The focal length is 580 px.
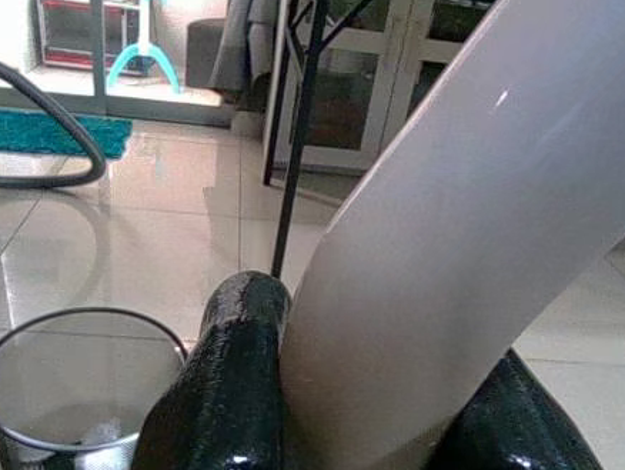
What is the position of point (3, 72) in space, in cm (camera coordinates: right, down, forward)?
(-60.5, -31.8, 112.3)

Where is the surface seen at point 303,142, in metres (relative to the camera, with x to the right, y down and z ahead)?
(-0.018, -0.165, 1.046)

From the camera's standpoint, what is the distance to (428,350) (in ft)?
0.186

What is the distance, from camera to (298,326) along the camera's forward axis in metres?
0.063

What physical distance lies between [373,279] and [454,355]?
0.036 feet

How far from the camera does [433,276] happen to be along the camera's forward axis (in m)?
0.055

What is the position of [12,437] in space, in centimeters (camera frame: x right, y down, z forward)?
(-30.3, 20.4, 56.4)

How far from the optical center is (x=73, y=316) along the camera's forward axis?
28.19 inches

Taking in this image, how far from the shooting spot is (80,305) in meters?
1.067

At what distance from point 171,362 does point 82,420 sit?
189 mm

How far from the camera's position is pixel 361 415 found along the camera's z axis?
6.0cm

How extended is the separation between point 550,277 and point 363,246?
1.9 cm

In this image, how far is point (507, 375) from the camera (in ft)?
0.214

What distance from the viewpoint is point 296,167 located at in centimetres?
106.7

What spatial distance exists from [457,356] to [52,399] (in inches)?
31.63

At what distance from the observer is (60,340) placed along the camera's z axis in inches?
28.30

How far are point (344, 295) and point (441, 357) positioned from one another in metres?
0.011

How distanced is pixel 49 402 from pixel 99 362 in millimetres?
83
